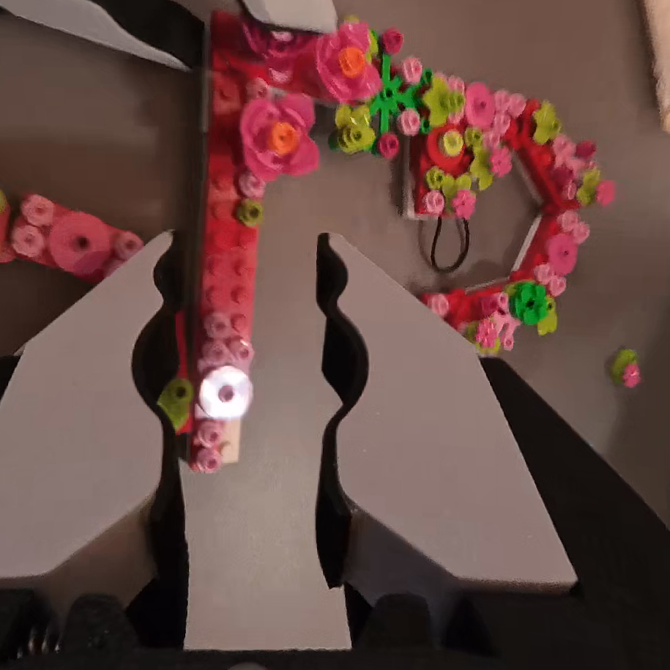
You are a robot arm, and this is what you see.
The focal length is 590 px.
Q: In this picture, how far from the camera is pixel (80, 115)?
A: 151 mm
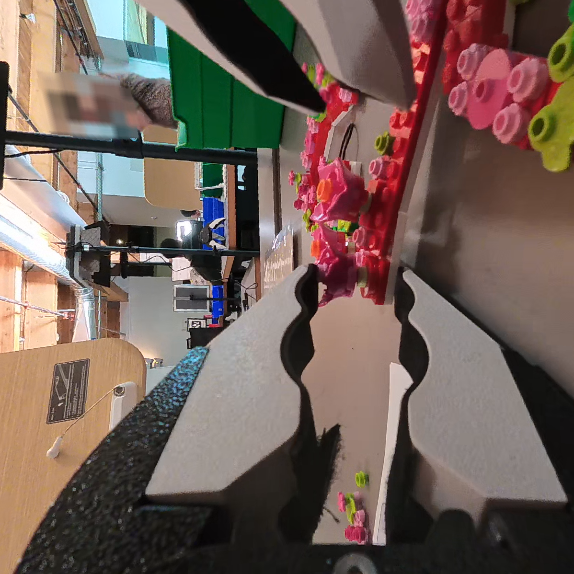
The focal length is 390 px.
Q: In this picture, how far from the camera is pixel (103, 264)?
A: 1810 mm
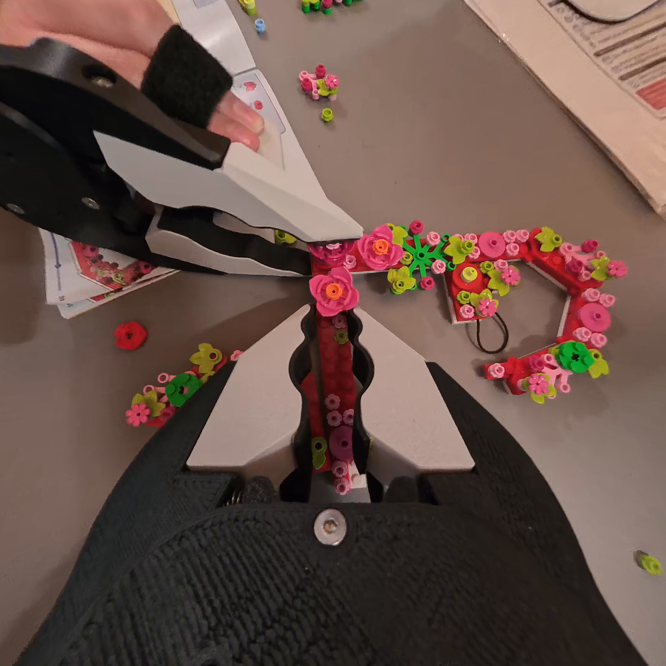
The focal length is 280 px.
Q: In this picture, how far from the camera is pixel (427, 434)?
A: 71 mm
